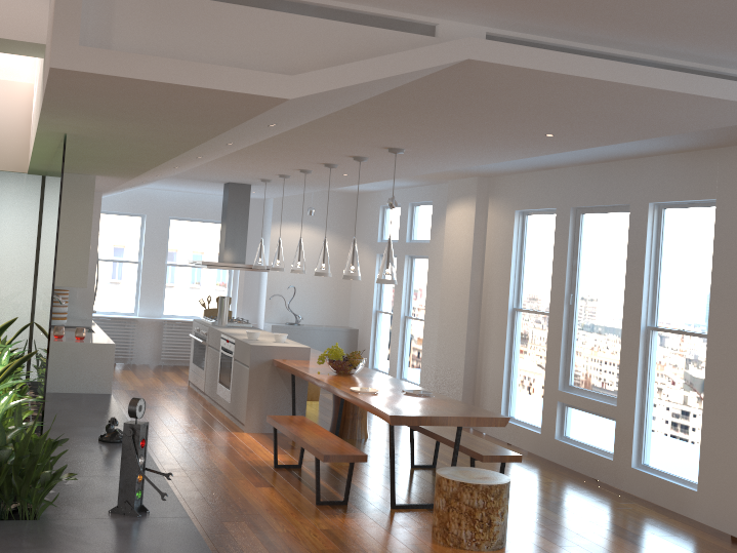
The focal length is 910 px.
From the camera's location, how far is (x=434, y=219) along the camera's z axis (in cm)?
1111

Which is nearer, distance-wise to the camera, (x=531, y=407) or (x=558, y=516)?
(x=558, y=516)

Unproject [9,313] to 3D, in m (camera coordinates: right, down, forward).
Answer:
(-3.29, 0.34, 8.19)

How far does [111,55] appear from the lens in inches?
124

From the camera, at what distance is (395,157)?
716cm

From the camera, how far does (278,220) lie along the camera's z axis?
43.0 ft

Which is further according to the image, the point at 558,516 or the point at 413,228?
the point at 413,228

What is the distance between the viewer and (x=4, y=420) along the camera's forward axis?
4.78 m

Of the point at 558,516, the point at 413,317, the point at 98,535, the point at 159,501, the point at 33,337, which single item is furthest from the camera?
the point at 413,317

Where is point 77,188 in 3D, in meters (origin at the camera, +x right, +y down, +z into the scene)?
(-2.52, -0.76, 7.73)

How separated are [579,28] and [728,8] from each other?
23.4 inches

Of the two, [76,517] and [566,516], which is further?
[566,516]

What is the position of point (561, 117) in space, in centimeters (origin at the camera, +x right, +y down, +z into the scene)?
(103, -85, 489)

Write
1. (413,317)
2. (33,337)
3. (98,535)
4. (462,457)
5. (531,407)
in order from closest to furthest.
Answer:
(98,535) → (33,337) → (462,457) → (531,407) → (413,317)

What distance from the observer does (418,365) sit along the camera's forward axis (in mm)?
11438

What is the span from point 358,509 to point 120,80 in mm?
3882

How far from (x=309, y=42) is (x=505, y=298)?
620cm

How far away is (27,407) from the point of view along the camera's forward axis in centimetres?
523

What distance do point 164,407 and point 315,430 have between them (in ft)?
10.5

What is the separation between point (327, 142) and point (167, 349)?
730 centimetres

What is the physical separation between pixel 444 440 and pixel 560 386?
6.03ft

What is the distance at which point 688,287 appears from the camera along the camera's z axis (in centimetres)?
715

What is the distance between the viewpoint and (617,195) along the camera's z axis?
7.82 metres
